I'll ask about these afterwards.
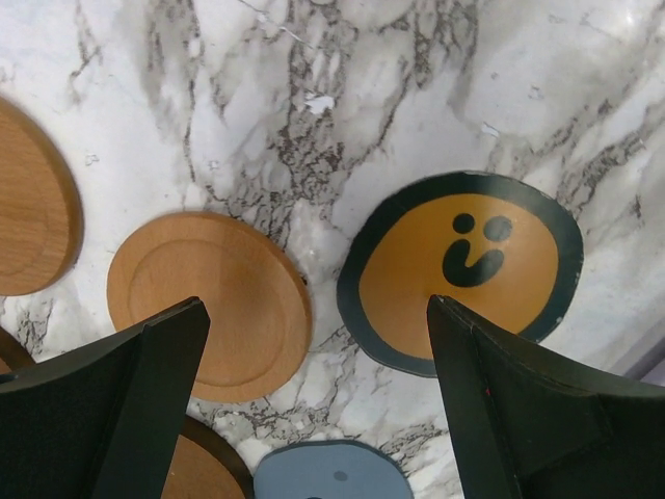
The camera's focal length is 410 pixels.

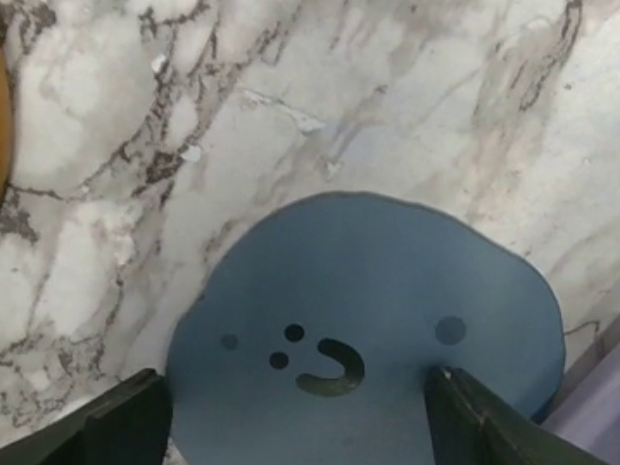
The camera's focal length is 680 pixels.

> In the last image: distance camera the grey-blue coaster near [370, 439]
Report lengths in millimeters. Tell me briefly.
155 millimetres.
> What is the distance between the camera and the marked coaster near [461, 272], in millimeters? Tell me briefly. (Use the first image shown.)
Roughly 153 millimetres from the viewpoint.
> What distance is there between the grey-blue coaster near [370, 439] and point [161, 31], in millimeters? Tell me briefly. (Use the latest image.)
Estimated: 98 millimetres.
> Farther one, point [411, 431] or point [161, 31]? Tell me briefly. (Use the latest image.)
Point [411, 431] lies farther out.
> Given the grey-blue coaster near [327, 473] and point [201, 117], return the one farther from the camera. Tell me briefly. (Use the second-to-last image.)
That's the grey-blue coaster near [327, 473].
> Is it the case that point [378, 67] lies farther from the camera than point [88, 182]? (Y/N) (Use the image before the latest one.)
N
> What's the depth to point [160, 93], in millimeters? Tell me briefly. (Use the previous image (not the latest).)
145 millimetres, roughly.
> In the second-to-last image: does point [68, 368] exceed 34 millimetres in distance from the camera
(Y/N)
Y
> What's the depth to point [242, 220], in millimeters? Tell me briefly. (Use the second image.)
About 139 millimetres.
